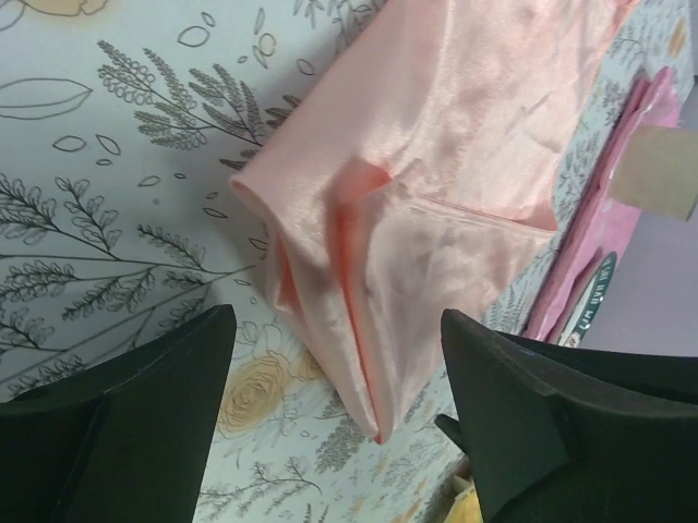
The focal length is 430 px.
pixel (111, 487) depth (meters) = 0.072
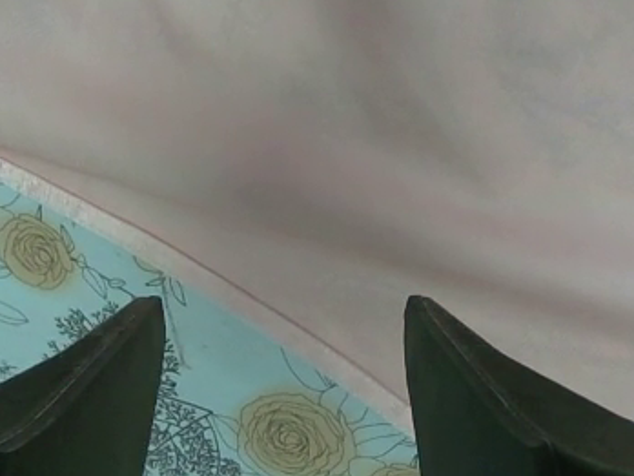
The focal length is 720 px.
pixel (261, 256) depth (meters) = 0.214
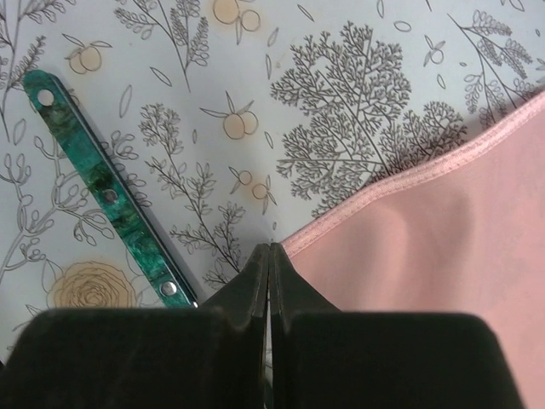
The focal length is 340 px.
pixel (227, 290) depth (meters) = 0.091
